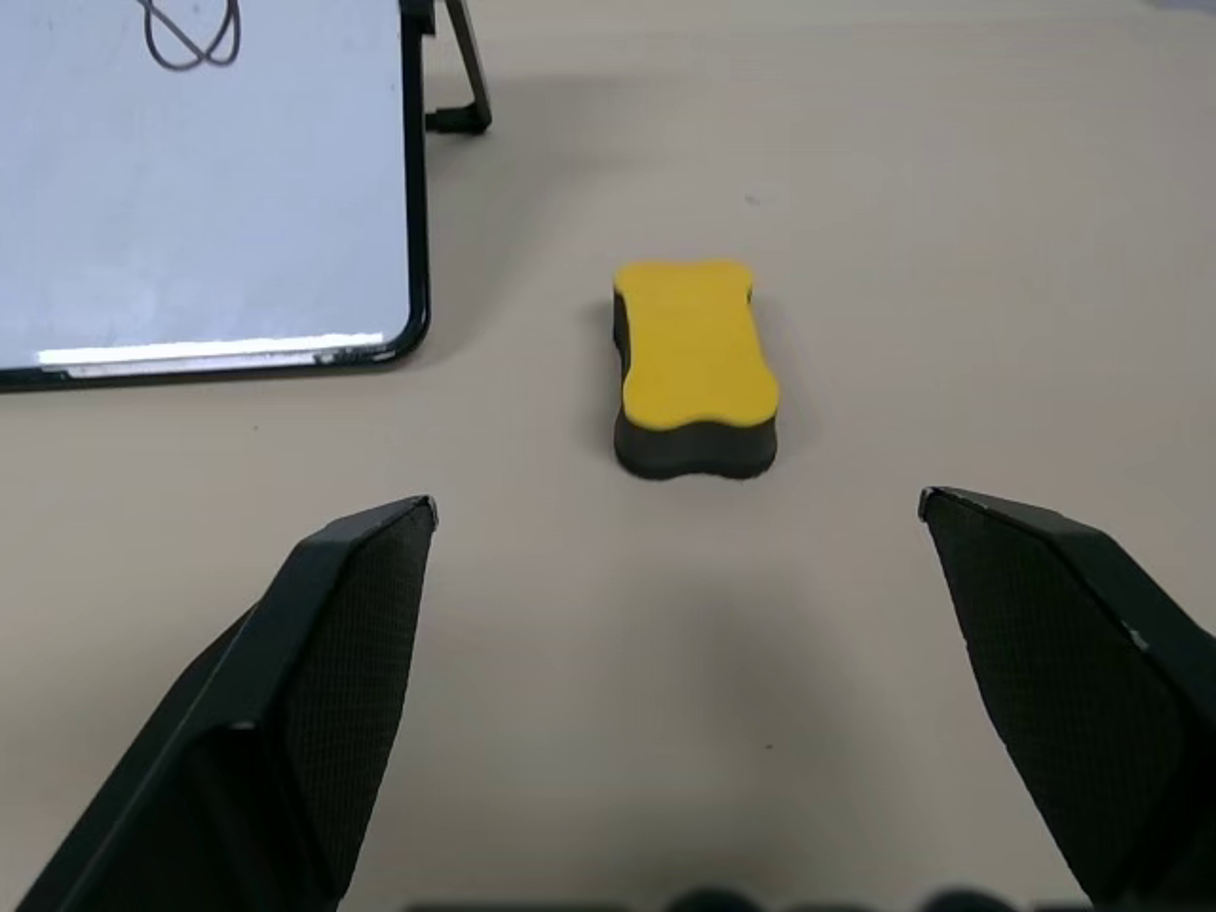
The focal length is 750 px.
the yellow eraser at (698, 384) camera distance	18.1 centimeters.
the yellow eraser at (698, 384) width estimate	3.6 centimeters.
